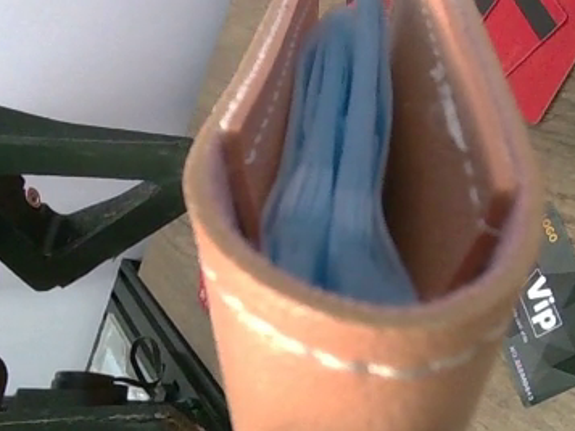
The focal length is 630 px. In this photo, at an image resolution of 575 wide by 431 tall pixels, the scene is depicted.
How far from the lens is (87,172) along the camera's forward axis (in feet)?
0.503

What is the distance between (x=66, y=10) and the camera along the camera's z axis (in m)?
0.656

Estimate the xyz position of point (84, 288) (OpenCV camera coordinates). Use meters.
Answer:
(-0.242, 0.088, 0.761)

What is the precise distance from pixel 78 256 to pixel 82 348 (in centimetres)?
65.5

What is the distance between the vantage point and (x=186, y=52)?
0.726 m

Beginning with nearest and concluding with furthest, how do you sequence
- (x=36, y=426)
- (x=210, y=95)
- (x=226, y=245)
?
(x=226, y=245) < (x=36, y=426) < (x=210, y=95)

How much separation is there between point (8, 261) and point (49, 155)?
4.8cm

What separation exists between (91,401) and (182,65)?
1.373ft

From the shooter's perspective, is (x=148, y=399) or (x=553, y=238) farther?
(x=148, y=399)

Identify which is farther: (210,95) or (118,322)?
(118,322)

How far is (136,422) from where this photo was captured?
0.102 m

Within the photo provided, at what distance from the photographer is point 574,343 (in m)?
0.270

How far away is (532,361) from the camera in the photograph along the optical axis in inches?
11.25

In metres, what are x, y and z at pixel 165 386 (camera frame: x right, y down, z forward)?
(-0.110, 0.155, 0.568)

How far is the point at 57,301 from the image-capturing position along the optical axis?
2.459ft

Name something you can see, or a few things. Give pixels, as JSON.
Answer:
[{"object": "card holder", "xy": [348, 285]}]

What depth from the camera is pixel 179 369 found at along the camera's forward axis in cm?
55.5

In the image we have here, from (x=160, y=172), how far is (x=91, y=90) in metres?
0.580
